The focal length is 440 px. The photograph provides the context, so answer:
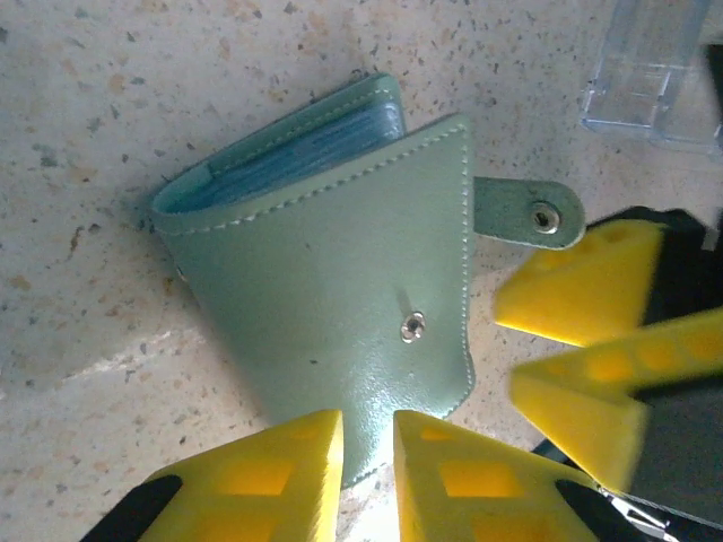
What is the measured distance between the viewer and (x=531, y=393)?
132 mm

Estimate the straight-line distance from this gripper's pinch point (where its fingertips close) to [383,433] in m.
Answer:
0.05

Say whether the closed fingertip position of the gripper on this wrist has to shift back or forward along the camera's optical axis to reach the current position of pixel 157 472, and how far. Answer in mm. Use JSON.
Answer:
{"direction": "back", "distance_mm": 28}

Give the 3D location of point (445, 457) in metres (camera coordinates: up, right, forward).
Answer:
(-0.030, 0.013, 0.069)

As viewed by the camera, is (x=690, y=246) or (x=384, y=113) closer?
(x=384, y=113)

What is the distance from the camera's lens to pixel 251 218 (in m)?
0.09

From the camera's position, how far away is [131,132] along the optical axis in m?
0.09

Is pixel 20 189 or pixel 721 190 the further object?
pixel 721 190

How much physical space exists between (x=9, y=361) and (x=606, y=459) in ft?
0.47

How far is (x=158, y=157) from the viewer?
96 millimetres

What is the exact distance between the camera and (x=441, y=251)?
0.12m

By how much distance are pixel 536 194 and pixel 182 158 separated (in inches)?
3.84

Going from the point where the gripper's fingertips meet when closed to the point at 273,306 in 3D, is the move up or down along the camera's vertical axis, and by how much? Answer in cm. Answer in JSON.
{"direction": "up", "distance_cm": 2.6}

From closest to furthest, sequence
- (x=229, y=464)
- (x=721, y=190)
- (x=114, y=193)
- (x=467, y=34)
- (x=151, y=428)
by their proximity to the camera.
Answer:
(x=229, y=464), (x=114, y=193), (x=151, y=428), (x=467, y=34), (x=721, y=190)

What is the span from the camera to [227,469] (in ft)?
0.22

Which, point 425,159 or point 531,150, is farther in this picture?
point 531,150

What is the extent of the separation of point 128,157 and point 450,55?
106mm

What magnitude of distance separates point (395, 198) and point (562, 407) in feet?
0.26

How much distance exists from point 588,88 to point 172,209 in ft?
0.67

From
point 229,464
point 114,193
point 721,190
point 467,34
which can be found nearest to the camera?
point 229,464

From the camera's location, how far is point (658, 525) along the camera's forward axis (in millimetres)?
374

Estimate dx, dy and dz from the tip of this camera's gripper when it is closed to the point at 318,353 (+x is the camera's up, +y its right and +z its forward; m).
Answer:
(0.014, -0.012, 0.016)

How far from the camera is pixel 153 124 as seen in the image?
0.09 metres

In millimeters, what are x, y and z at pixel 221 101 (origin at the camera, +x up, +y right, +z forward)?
(39, -32, 102)

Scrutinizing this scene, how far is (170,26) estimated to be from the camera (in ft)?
0.30

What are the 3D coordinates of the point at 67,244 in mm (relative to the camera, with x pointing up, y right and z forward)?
(5, -61, 90)
